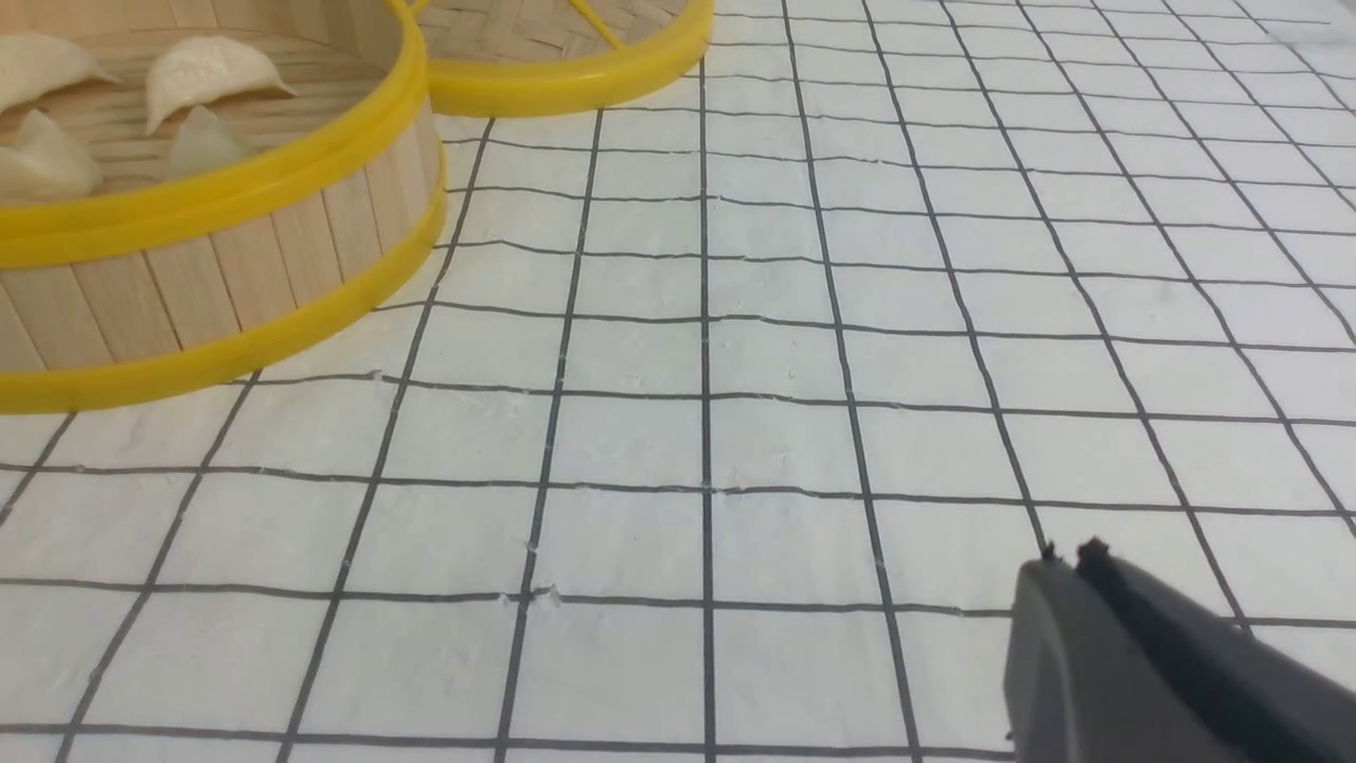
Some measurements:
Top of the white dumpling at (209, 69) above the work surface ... 5.1 cm
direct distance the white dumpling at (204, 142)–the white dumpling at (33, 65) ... 7.9 cm
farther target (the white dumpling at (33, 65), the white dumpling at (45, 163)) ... The white dumpling at (33, 65)
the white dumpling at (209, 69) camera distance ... 36.1 cm
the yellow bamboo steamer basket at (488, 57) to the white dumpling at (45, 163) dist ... 19.5 cm
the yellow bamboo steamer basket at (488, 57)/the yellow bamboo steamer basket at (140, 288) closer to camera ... The yellow bamboo steamer basket at (140, 288)
